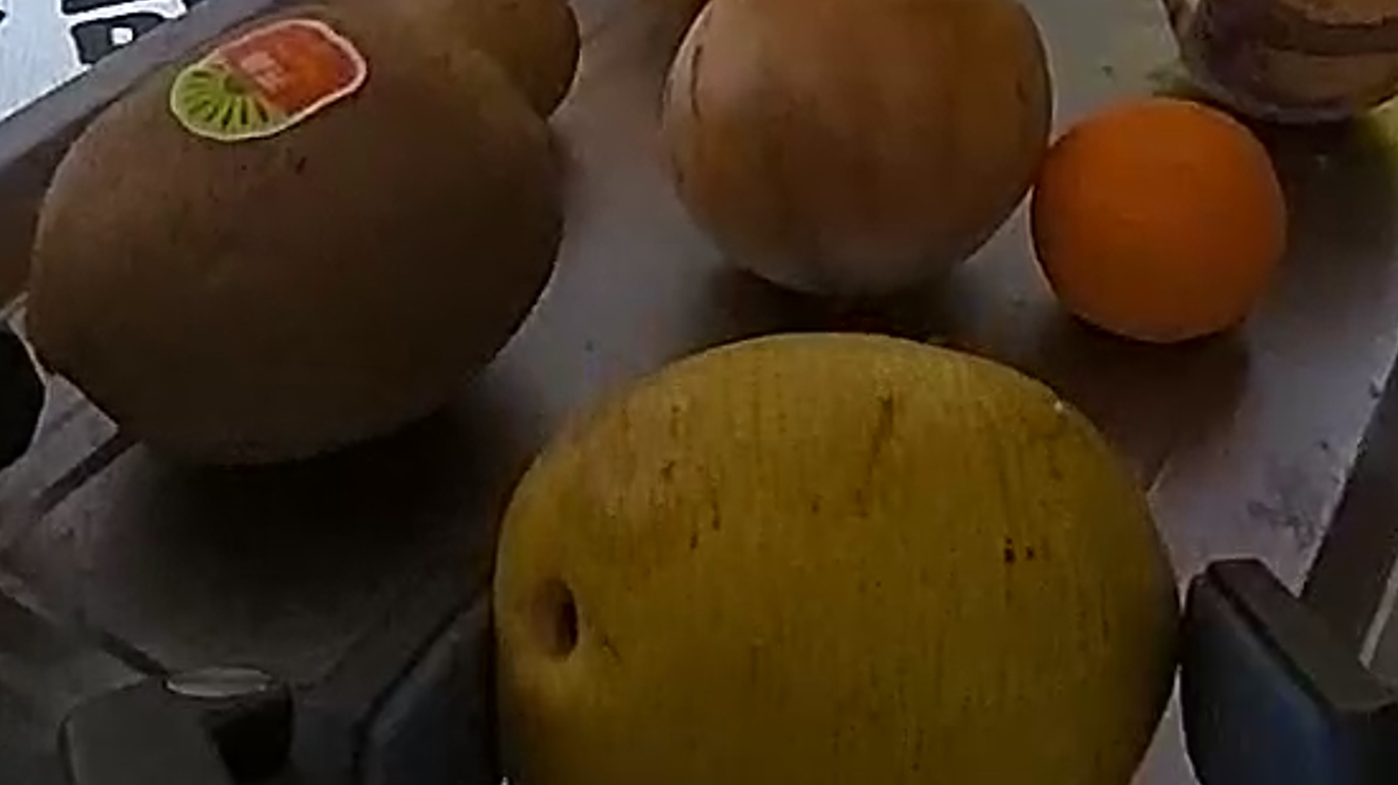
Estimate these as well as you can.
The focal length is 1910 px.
Query: If a depth map placed the kiwi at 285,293 at the distance where the large yellow fruit at 834,623 really is, would the mapped distance for the kiwi be too low or too high?
Result: too low
Query: Supposing the image were spun a quarter turn twice, would the large yellow fruit at 834,623 lie to the left or right of the kiwi?
Result: left
Query: Using a depth slice that isolates whichever of the large yellow fruit at 834,623 and the kiwi is nearer, would the slice exclude the kiwi?
Result: yes
Query: Moving a pointer leftward across the image, is the kiwi reached after the large yellow fruit at 834,623?
Result: yes
Query: Which is safer from a crop that removes the top part of the photo, the large yellow fruit at 834,623 or the kiwi?
Result: the large yellow fruit
Query: Moving your eyes upward from the bottom of the picture, which do you hit first: the kiwi or the large yellow fruit at 834,623?
Result: the large yellow fruit
